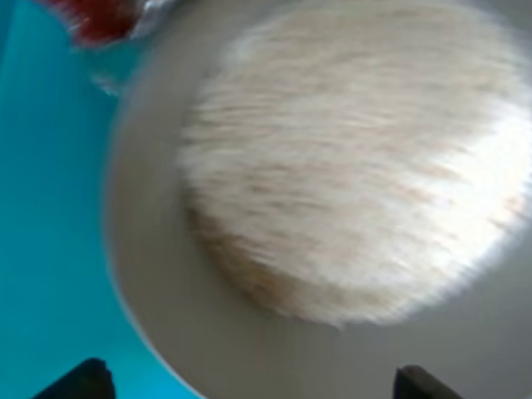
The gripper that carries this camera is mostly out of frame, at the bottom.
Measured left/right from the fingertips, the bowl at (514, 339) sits 6.8 centimeters to the right.
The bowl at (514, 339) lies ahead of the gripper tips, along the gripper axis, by 3.0 centimeters.
